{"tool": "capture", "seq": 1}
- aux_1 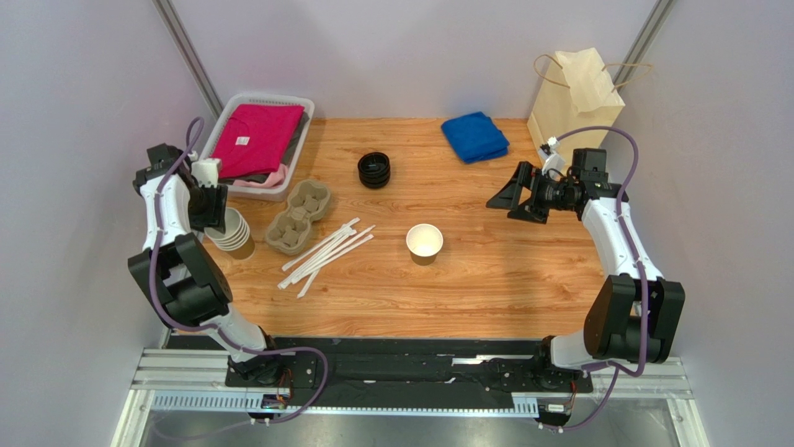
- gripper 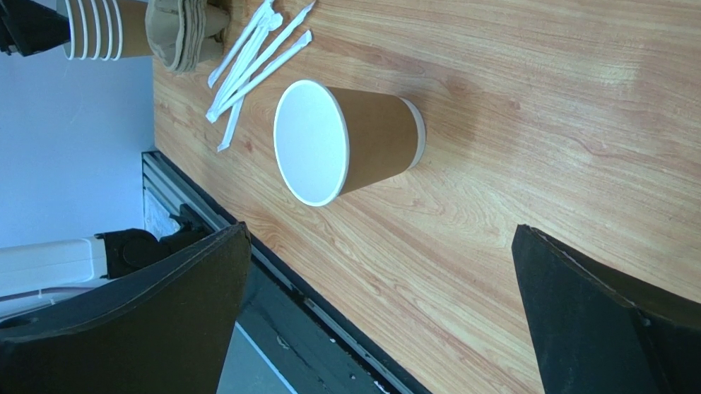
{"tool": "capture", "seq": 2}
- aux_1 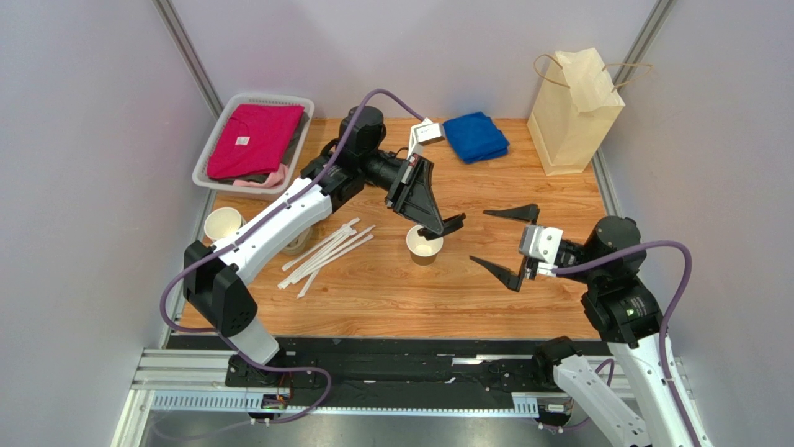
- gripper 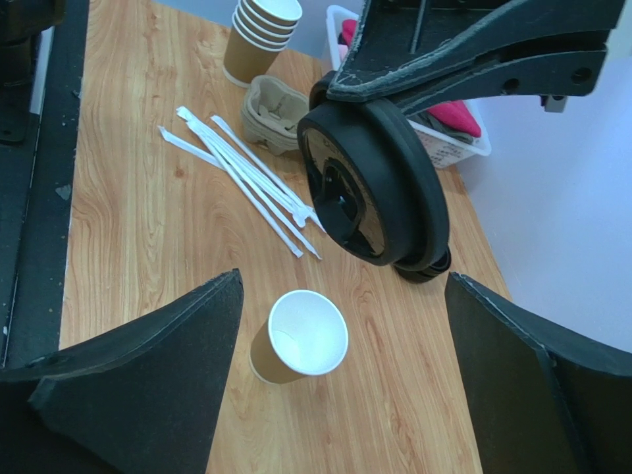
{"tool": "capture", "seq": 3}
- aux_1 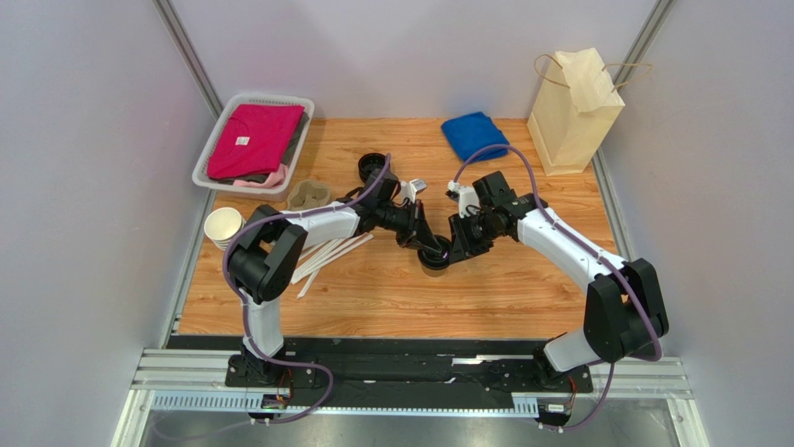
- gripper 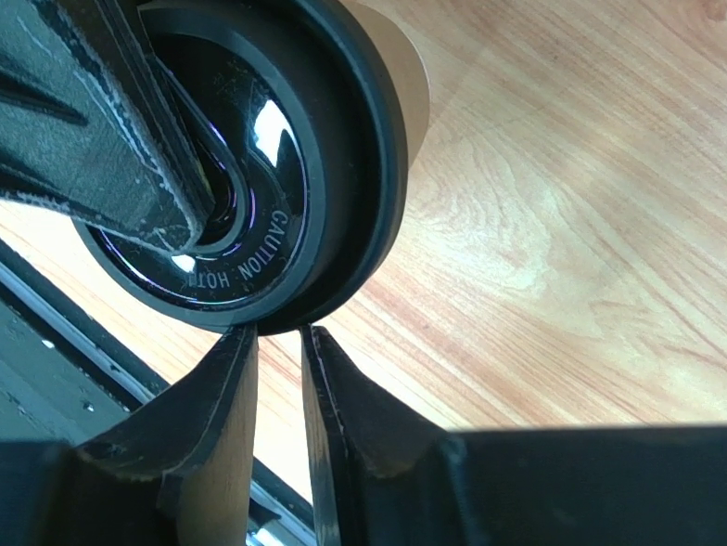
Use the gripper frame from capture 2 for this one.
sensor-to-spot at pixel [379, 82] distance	0.15 metres
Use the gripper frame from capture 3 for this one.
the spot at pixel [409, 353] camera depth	0.25 metres
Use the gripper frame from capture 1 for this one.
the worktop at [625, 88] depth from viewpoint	0.24 metres
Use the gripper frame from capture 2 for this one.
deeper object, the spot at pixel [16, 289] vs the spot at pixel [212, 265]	The spot at pixel [212, 265]
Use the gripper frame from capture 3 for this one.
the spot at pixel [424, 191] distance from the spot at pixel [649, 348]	0.09 metres
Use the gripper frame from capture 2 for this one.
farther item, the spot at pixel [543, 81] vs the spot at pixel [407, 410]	The spot at pixel [407, 410]
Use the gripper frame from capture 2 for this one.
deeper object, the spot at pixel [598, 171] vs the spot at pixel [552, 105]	The spot at pixel [598, 171]
